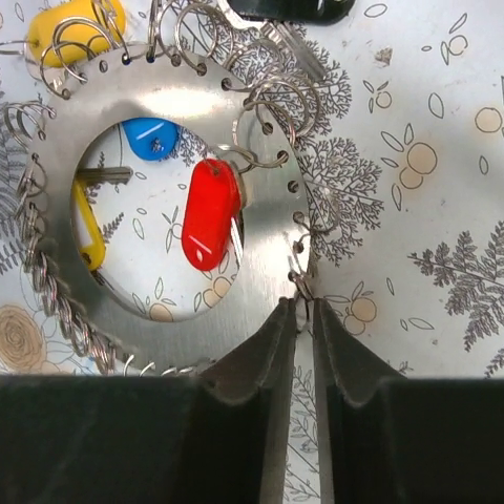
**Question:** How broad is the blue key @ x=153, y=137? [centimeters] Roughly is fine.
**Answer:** Approximately 2 centimeters.

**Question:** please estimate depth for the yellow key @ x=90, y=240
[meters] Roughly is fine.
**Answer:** Depth: 0.19 meters.

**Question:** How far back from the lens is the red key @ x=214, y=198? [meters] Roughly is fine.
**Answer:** Depth: 0.16 meters.

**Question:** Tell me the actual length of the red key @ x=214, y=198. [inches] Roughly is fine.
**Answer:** 2 inches or so.

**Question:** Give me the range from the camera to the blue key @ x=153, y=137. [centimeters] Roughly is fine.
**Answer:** Around 17 centimeters.

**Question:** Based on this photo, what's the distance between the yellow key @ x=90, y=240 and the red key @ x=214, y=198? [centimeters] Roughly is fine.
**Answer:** I get 8 centimeters.

